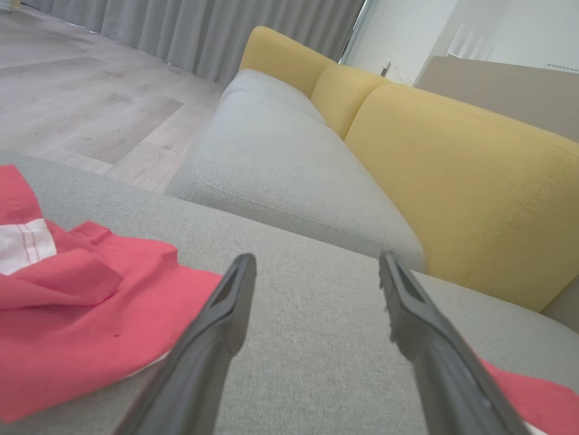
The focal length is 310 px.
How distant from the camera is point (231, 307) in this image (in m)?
0.083

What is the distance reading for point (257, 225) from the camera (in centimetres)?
42.9

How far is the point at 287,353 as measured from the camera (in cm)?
23.9

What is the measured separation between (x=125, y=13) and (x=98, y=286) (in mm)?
3874

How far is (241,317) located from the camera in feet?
0.282

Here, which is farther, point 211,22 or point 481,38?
point 211,22

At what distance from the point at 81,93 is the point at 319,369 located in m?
1.907

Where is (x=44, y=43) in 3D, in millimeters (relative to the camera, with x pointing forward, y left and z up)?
(2179, 1617, 1146)

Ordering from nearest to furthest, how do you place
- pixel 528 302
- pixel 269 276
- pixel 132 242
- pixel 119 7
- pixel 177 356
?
1. pixel 177 356
2. pixel 132 242
3. pixel 269 276
4. pixel 528 302
5. pixel 119 7

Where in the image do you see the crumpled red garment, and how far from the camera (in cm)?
(33, 312), 17.0 cm

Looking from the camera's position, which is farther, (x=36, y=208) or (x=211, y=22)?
(x=211, y=22)

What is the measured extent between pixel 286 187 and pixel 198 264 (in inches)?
14.01

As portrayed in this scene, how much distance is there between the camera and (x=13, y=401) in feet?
0.438

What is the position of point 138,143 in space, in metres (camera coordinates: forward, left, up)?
(1.403, 0.641, 0.315)

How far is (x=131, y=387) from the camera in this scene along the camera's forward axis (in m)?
0.180

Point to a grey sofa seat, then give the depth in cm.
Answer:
(289, 176), 66.5 cm

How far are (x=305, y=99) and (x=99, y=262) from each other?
7.142ft

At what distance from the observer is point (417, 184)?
0.895 meters

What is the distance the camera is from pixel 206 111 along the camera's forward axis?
2.340m
